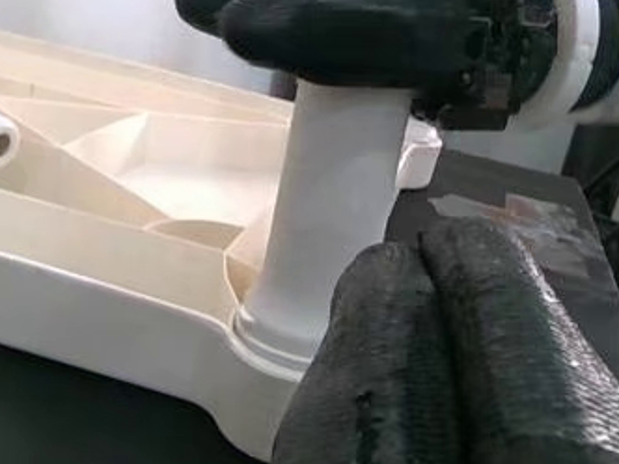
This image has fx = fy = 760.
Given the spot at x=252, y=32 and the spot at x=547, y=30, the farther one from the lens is the spot at x=547, y=30.
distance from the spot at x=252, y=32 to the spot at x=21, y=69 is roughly 37 centimeters
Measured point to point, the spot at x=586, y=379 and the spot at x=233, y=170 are 42 centimeters apart.
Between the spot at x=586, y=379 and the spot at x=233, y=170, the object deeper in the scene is the spot at x=233, y=170.
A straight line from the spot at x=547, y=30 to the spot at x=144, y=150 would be 28 centimeters long.
